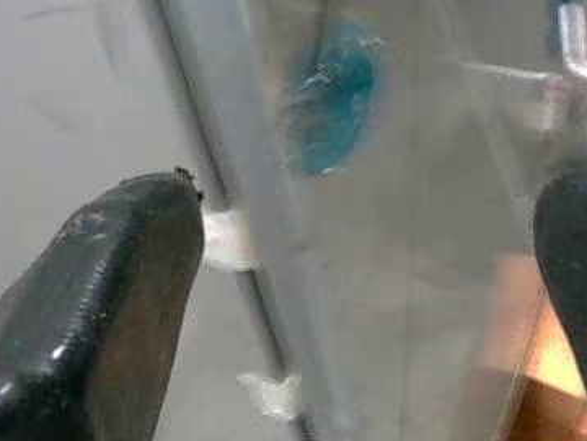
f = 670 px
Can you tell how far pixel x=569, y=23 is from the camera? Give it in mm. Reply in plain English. In camera coordinates, pixel x=569, y=23 has a depth of 982 millimetres.
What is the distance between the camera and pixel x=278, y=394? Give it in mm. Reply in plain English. The estimated depth of pixel x=278, y=394 from the camera is 398 millimetres.
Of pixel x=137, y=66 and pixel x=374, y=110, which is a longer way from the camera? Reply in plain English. Between pixel x=137, y=66 and pixel x=374, y=110, the one lying at greater depth is pixel x=374, y=110.
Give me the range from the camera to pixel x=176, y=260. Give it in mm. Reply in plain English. The range from the camera to pixel x=176, y=260 is 91 millimetres.
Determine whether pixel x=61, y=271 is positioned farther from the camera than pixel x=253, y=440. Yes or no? No
